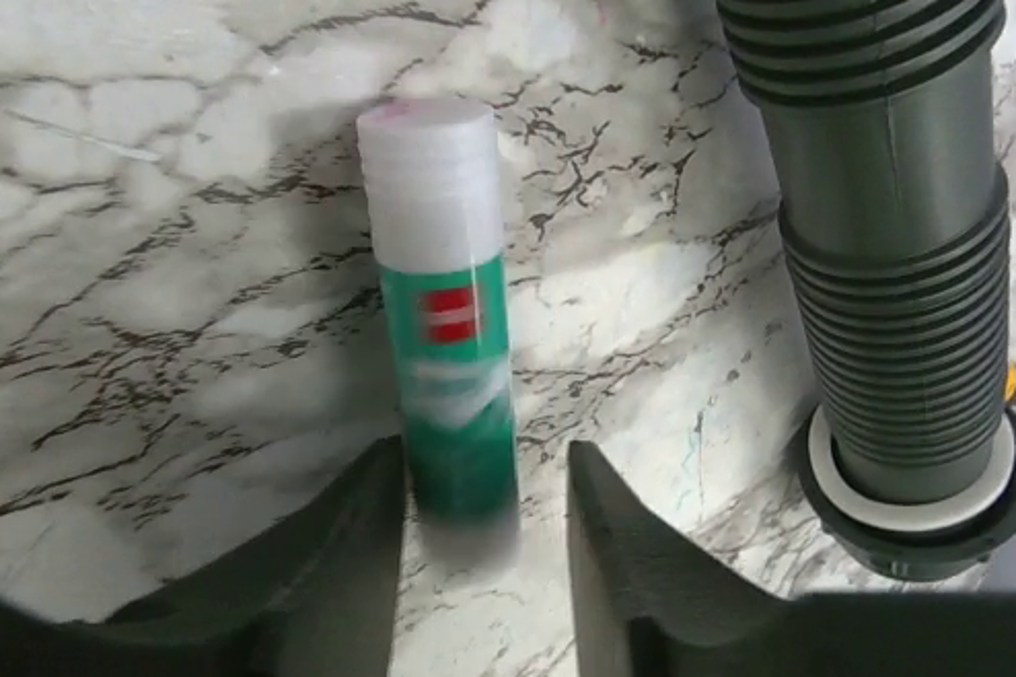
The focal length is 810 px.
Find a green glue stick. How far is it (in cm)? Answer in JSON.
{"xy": [426, 149], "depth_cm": 11.0}
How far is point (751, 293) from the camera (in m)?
0.22
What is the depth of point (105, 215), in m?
0.11
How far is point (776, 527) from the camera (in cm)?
29.0
